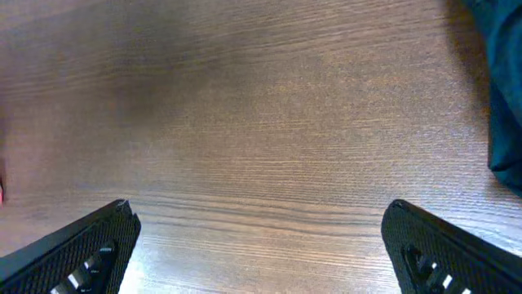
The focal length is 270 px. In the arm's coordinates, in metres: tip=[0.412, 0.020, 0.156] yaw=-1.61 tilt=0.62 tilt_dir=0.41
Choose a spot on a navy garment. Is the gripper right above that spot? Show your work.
Navy garment: pixel (497, 13)
Going straight down, the gripper lands at: (310, 203)
Offset right in the picture ≈ 0.133 m
Offset up in the picture ≈ 0.135 m
Picture right, in the arm's axes = (cos(yaw), sin(yaw)) = (cos(-1.61), sin(-1.61)) = (-0.039, -0.999)
Picture up, in the arm's axes = (-sin(yaw), cos(yaw)) = (0.999, -0.039)
Move = offset right * picture right + offset up * picture up = 0.133 * (-0.039, -0.999) + 0.135 * (0.999, -0.039) = (0.130, -0.138) m
Target = tip + move = (0.412, 0.020) + (0.130, -0.138) = (0.542, -0.118) m
Distance to move = sqrt(0.130^2 + (-0.138)^2) = 0.190 m
Lined up (within 0.02 m)? 0.190 >= 0.02, so no
